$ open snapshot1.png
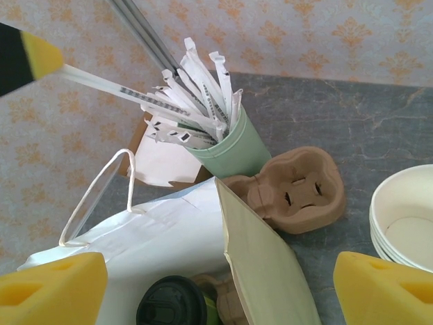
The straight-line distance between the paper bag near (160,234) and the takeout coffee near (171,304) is 10cm.
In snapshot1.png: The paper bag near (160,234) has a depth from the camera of 27cm.
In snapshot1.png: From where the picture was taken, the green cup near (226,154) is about 38cm away.
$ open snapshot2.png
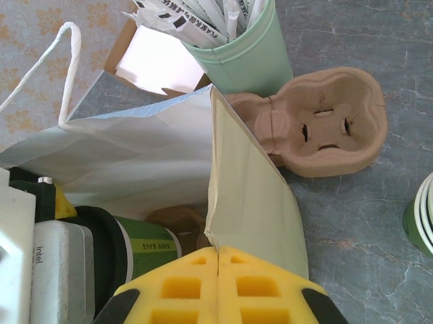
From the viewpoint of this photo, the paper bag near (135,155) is 17cm away.
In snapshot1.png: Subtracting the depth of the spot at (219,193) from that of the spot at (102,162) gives 53cm.
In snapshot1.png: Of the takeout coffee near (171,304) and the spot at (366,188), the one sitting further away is the spot at (366,188).
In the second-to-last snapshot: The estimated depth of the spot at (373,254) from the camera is 36cm.
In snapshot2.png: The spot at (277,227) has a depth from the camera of 18cm.
